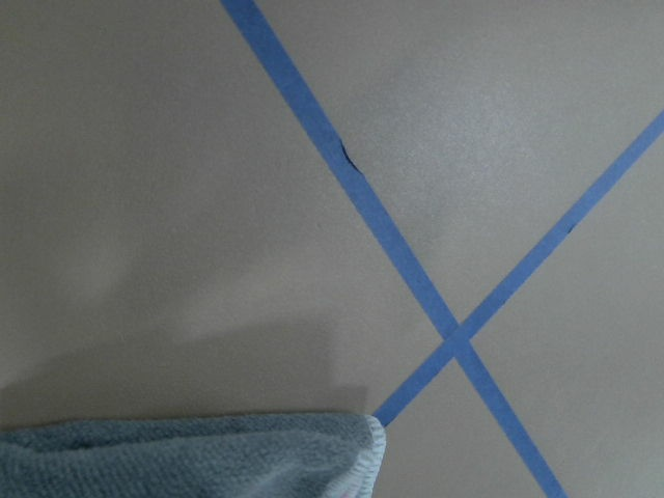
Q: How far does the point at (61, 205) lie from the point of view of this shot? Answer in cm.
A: Estimated at 14.6 cm.
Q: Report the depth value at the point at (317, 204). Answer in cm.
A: 18.3 cm or so.
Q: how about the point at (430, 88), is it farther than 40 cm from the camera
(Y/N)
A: N
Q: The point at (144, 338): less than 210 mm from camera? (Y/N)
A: Y
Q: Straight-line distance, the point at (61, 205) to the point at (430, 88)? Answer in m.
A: Looks like 0.142 m.
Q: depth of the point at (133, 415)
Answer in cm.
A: The point at (133, 415) sits about 16.1 cm away.
